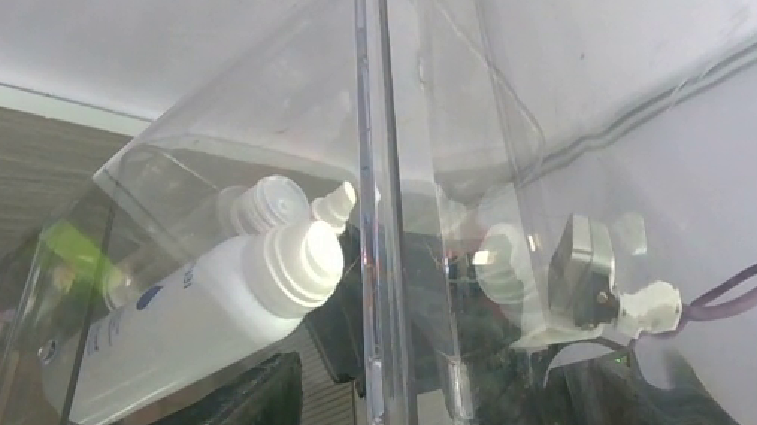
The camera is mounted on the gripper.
Input: Right or left? Which way must the white bottle at (230, 304) be moved for it to appear horizontally centred in the photo?
Output: Right.
Input: Moving 9.6 centimeters along the pointing direction, do the gripper's fingertips undershoot the white bottle at (230, 304)? Write 1 for yes and 0 for no.
Output: 0
